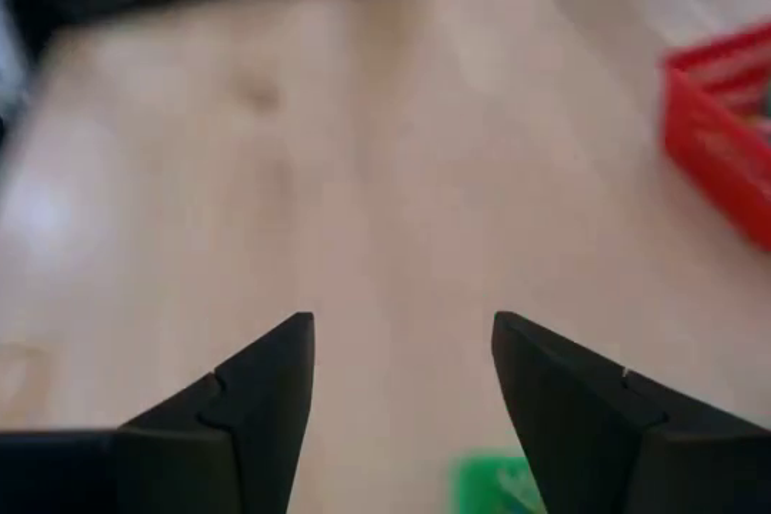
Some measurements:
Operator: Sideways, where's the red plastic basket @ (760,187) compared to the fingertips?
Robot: Right 176 millimeters.
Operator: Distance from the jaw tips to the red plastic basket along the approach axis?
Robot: ~121 millimeters.
